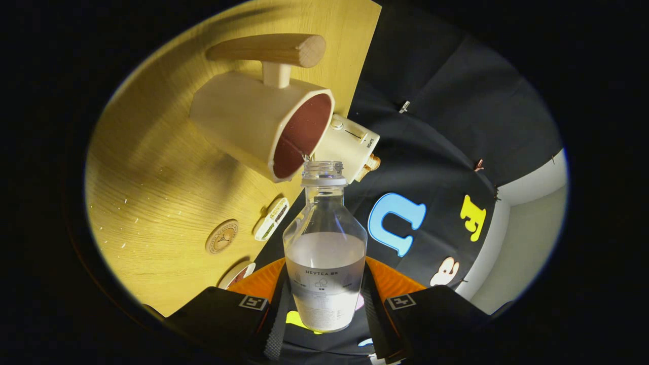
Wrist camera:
I'm trying to figure out how much farther back the round wooden coaster seen at <221, 236> is than the cream cup seen at <244, 121>. Any idea? [millimeters] Roughly 175 mm.
Is the surface at <247, 216> nearer the camera than the surface at <350, 160> is? True or false? True.
From the camera's point of view, how much farther is the surface at <389, 145> than the surface at <220, 169>? [millimeters] Roughly 719 mm.
checking depth order, the surface at <451, 258> or the surface at <295, 235> nearer the camera? The surface at <295, 235>.
Please tell me the depth of the surface at <316, 129> as seen from the camera. [millimeters] Roughly 127 mm.
